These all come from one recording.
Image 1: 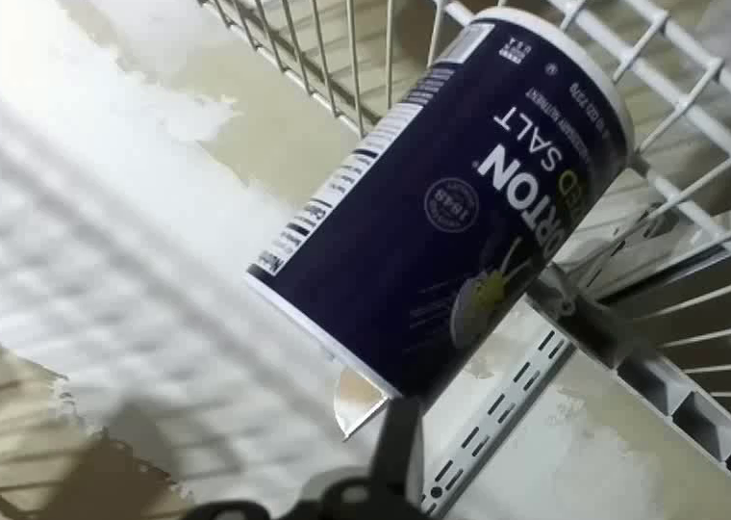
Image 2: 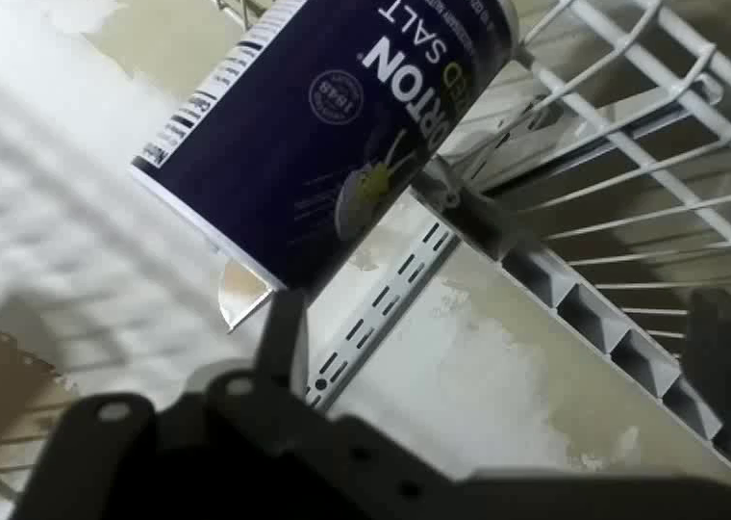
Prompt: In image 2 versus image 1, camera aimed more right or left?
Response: Right

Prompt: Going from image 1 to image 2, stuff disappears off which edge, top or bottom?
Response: Top

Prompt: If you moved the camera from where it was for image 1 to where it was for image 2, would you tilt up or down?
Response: Down

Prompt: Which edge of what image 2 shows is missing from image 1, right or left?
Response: Right

